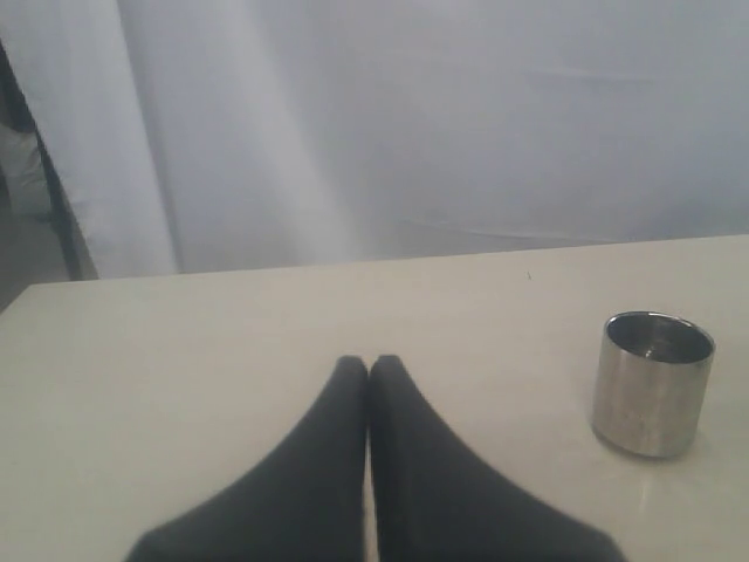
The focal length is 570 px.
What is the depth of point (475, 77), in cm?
82.1
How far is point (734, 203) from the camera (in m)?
0.953
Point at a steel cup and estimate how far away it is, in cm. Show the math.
Position in the image: (652, 379)
Edge pixels: (633, 453), (665, 315)
Size in the image = √((665 - 633)² + (453 - 315)²) = 142 px
Real size ≈ 10.8 cm
Depth = focal length · real size / size in the image = 570 · 10.8 / 142 = 43.4 cm
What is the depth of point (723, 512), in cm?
38.7
